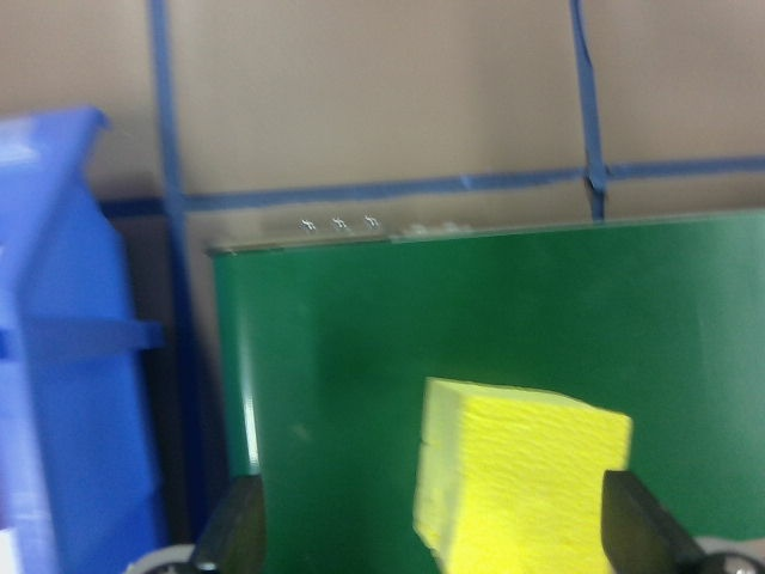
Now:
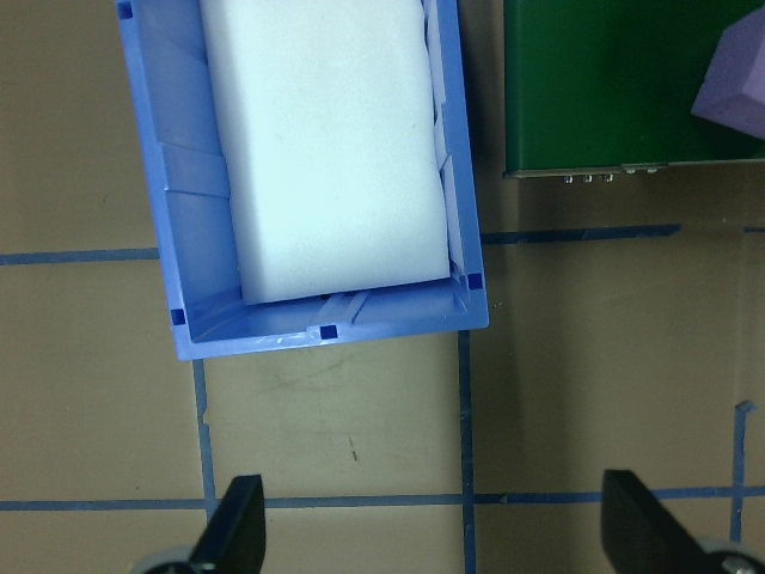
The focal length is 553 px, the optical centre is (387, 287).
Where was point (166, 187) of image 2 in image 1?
out of view
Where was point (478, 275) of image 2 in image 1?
out of view
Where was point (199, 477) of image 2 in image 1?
out of view
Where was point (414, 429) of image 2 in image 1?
out of view
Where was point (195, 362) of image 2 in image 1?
out of view
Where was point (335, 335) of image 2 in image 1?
out of view
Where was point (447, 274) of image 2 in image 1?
out of view
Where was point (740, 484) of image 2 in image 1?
out of view
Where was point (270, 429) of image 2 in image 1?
out of view
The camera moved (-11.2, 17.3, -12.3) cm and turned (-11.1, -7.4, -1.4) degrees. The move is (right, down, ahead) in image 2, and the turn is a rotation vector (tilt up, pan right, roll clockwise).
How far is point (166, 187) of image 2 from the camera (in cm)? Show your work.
Same point in image 1: out of view, so can't triangulate
Depth ≈ 36.3 cm
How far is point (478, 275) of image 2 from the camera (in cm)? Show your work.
Same point in image 1: out of view, so can't triangulate
Depth ≈ 35.5 cm
